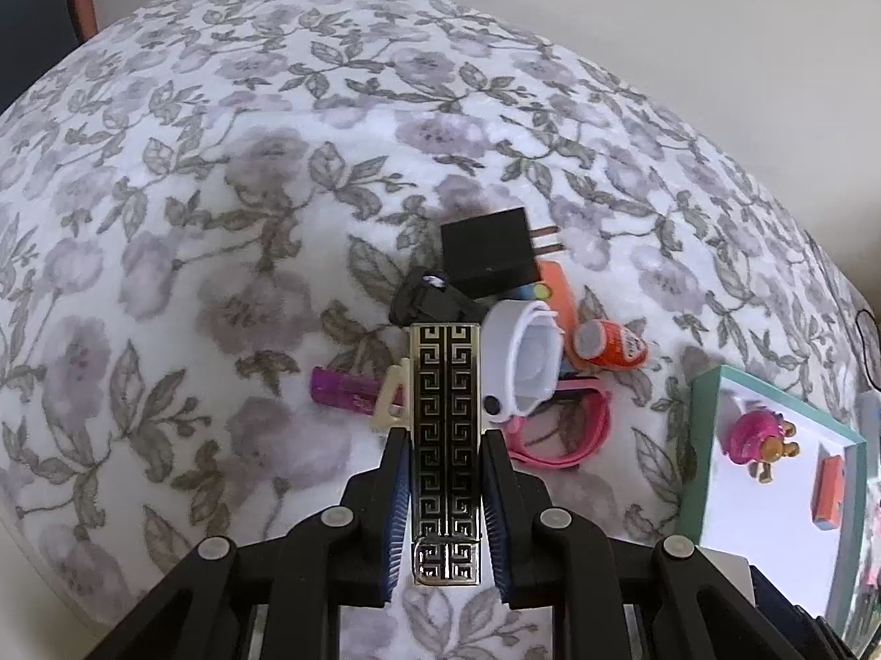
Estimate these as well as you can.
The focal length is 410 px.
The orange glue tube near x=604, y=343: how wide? Edge to edge, the orange glue tube near x=604, y=343 spans 2.6 cm.
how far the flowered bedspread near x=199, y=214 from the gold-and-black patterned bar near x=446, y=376 In the real scene, the flowered bedspread near x=199, y=214 and the gold-and-black patterned bar near x=446, y=376 are separated by 21.6 cm, point to point.
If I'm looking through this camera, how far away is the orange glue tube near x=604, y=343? Measured from the camera, the orange glue tube near x=604, y=343 is 19.9 cm away.
